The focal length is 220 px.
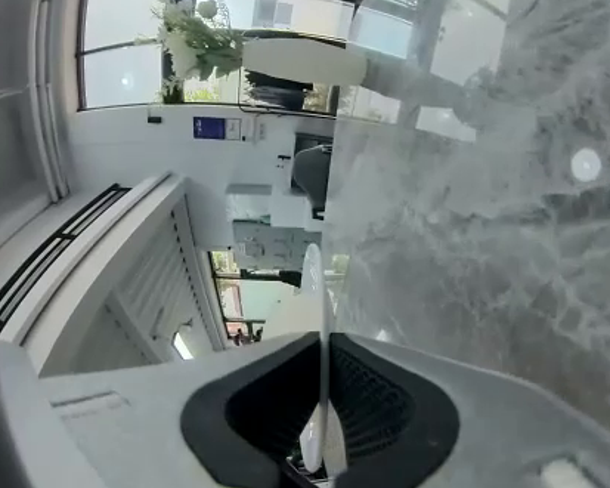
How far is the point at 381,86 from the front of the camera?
0.864 ft

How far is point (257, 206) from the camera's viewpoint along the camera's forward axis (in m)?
3.21

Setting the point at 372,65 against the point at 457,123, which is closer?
the point at 457,123

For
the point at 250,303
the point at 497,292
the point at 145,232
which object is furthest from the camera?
the point at 250,303

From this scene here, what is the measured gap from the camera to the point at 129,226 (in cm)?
210.1

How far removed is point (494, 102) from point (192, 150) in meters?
3.60

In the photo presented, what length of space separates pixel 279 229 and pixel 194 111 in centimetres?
208.3

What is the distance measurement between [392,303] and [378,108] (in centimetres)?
27.0

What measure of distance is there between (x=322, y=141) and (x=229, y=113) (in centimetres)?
133.8

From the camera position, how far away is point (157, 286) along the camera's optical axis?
3106 millimetres

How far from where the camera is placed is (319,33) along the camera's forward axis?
232.1cm

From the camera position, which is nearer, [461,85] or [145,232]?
[461,85]

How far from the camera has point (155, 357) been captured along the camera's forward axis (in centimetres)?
265.7

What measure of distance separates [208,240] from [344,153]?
154.82 inches

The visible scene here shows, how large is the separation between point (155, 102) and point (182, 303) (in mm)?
3479

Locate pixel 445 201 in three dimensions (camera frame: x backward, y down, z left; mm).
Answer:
(-159, -33, -114)

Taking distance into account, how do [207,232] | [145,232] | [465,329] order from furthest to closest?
[207,232]
[145,232]
[465,329]

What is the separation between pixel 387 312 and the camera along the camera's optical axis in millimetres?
255

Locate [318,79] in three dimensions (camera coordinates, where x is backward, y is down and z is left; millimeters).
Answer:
(-339, -293, -18)

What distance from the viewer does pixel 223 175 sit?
3227 millimetres

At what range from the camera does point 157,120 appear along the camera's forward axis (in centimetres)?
266.1

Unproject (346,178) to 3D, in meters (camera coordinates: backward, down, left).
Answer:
(-0.437, -0.134, -0.083)

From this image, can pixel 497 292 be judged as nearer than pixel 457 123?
Yes
